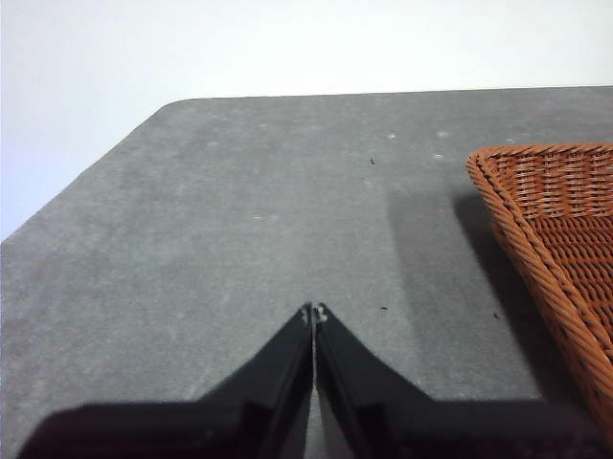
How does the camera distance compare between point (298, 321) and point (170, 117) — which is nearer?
point (298, 321)

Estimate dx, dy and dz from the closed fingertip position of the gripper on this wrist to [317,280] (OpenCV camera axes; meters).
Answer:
(0.003, 0.011, 0.196)

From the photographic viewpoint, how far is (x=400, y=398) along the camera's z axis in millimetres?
79

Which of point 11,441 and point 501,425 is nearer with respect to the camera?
point 501,425

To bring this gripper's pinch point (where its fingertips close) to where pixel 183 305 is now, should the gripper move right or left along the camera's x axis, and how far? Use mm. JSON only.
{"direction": "left", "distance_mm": 94}

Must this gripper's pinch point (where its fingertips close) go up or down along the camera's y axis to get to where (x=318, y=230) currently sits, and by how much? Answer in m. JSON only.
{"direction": "up", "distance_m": 0.026}

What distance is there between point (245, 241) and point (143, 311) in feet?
0.34

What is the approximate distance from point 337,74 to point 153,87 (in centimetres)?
31.3

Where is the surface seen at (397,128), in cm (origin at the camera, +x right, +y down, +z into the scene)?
(11.3, -13.8, 59.1)

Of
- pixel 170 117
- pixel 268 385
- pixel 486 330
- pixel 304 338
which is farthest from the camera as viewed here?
pixel 170 117

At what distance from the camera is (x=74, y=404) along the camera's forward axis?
0.815ft

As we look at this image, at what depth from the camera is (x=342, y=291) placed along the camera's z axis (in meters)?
0.32

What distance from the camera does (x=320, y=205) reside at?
425 mm

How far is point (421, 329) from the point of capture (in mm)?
283

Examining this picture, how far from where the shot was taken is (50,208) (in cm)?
44.7

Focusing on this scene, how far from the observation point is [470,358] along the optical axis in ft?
0.86

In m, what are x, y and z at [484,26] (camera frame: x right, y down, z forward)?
(0.262, -0.314, 0.672)

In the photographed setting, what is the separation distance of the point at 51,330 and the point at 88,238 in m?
0.12

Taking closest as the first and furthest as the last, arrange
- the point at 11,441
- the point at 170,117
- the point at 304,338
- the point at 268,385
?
1. the point at 268,385
2. the point at 304,338
3. the point at 11,441
4. the point at 170,117

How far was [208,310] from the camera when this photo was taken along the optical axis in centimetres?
30.8

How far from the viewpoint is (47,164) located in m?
0.82

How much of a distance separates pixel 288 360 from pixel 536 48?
759 millimetres

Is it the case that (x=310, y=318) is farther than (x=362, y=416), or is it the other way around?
(x=310, y=318)

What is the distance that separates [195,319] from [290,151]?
29.3 centimetres

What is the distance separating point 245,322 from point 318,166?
0.25 metres

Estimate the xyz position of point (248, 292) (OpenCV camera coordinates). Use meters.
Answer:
(-0.048, 0.046, 0.322)

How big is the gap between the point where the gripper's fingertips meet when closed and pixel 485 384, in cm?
16.1
